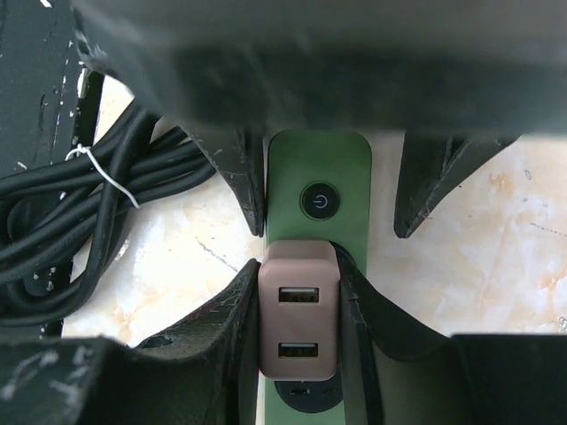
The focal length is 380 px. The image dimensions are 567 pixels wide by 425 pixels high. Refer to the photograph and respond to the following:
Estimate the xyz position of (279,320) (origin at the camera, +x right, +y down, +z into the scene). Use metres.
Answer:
(-0.001, 0.034, 0.119)

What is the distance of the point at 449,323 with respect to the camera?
7.89 inches

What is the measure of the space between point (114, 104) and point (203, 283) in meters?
0.100

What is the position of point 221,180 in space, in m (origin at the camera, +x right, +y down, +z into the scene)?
(-0.031, -0.016, 0.197)

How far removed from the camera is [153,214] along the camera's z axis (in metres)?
0.201

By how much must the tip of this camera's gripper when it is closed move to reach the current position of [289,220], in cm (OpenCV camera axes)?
(-0.6, -1.8, 1.5)

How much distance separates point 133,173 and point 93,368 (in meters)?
0.162

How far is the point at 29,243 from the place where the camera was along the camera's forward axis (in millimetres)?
189

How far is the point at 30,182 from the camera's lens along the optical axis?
0.185 m

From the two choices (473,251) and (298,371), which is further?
(473,251)

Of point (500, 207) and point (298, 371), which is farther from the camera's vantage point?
point (500, 207)

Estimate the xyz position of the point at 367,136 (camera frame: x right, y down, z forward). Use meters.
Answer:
(0.043, -0.038, 0.191)

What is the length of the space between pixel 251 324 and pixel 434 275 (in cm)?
12.9

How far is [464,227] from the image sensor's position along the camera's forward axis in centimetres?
19.4

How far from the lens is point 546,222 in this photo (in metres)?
0.192

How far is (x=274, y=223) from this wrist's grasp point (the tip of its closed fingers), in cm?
2.6

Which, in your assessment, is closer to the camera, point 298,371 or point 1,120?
point 298,371

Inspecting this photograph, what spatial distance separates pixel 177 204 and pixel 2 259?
0.083m

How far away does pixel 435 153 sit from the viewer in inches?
4.91

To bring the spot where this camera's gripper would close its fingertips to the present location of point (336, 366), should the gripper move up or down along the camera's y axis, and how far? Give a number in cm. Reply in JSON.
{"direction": "down", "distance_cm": 2.8}

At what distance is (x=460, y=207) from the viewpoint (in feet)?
0.634

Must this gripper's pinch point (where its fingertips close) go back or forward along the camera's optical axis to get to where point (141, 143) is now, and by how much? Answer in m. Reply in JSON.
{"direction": "forward", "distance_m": 0.034}

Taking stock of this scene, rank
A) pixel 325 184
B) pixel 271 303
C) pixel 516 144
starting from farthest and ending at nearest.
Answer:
pixel 516 144 > pixel 325 184 > pixel 271 303

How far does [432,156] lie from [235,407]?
9.8cm

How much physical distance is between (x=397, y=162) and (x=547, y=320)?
0.122m

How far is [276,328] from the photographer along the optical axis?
0.391 feet

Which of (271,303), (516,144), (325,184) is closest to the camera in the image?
(271,303)
